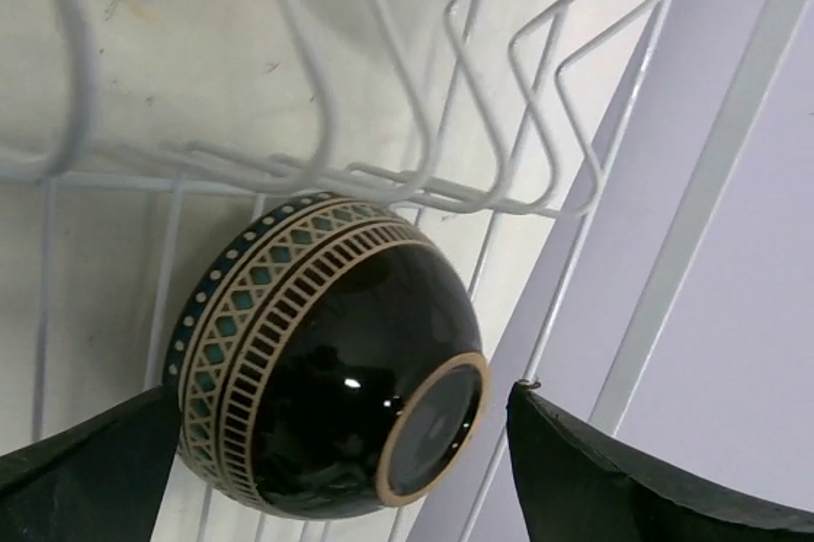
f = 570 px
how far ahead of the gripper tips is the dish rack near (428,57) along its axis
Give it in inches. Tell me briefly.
Around 5.7 inches to go.

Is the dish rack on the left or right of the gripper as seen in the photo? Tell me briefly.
Right, no doubt.

